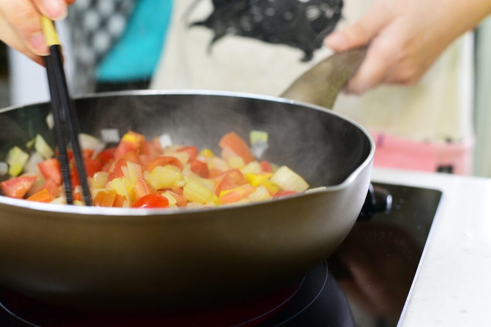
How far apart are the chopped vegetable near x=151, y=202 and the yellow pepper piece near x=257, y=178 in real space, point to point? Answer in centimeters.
12.9
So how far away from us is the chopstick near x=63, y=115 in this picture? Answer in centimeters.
47.9
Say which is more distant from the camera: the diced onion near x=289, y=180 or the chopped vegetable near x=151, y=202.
diced onion
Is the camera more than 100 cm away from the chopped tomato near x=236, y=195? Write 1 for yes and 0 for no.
0
